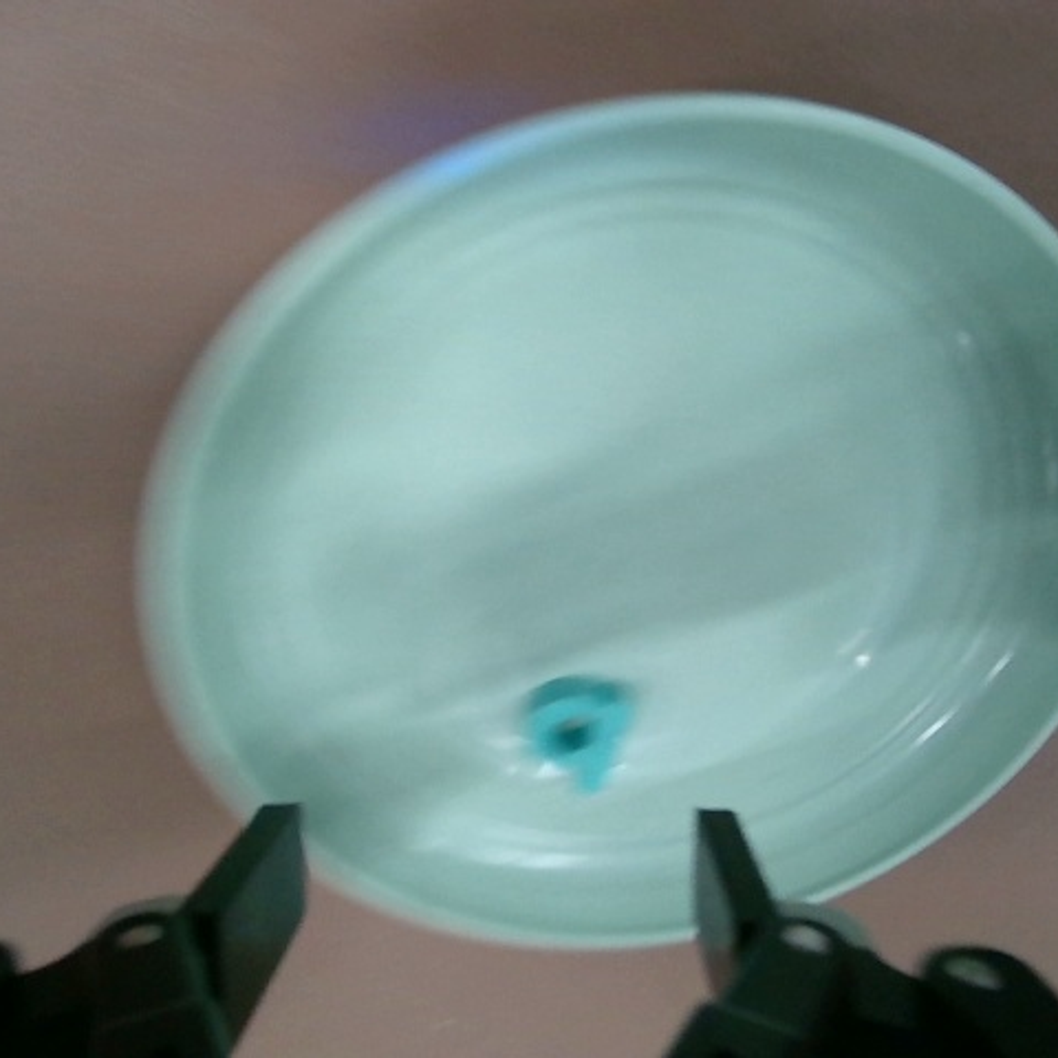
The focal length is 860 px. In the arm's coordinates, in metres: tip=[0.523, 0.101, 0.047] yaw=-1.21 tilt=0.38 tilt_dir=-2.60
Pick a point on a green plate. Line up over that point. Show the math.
Green plate: pixel (704, 417)
Spot straight below the gripper: (499, 691)
Offset right in the picture ≈ 0.044 m
Offset up in the picture ≈ 0.069 m
Picture right, in the arm's axes = (cos(yaw), sin(yaw)) = (cos(-1.21), sin(-1.21)) = (0.353, -0.936)
Picture up, in the arm's axes = (-sin(yaw), cos(yaw)) = (0.936, 0.353)
Move = offset right × picture right + offset up × picture up = 0.044 × (0.353, -0.936) + 0.069 × (0.936, 0.353) = (0.080, -0.017) m
Goal = tip + move = (0.523, 0.101) + (0.080, -0.017) = (0.603, 0.084) m
Distance to move = √(0.080² + (-0.017)²) = 0.082 m
Lined up before the move (within 0.02 m)? 0.082 ≥ 0.02, so no
